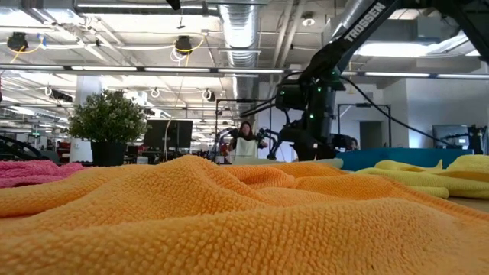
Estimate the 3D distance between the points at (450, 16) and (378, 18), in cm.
12.1
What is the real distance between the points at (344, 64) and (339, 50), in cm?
4.2
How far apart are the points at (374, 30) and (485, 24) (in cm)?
17.3
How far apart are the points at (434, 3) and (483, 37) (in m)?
0.12
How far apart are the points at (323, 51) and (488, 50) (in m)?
0.27
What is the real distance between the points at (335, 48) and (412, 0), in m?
0.18
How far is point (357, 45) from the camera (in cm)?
53.1
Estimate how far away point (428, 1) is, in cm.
49.6
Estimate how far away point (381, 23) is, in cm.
51.9
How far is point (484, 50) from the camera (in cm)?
42.0
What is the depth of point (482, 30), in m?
0.41
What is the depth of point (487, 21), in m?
0.41
